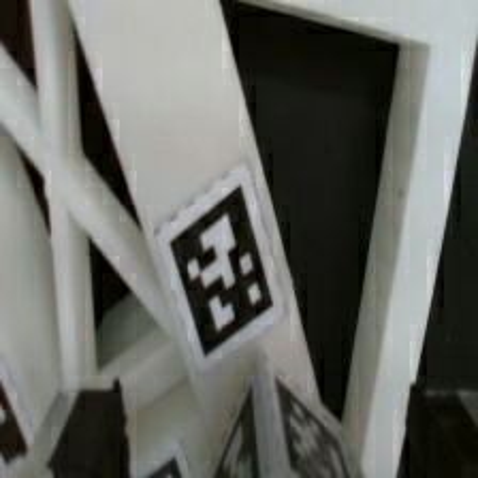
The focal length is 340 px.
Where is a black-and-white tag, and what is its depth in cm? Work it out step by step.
Pixel: (216, 252)
Edge pixels: (173, 283), (269, 254)
Size in pixels = √((269 − 173)² + (283 − 254)²) = 100 px
Real size ≈ 2.4 cm
Distance from the camera = focal length × real size ÷ size in pixels = 340 × 2.4 ÷ 100 = 8.2 cm
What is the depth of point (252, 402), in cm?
7.8
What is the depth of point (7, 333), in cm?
9.2
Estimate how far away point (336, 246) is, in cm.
18.8
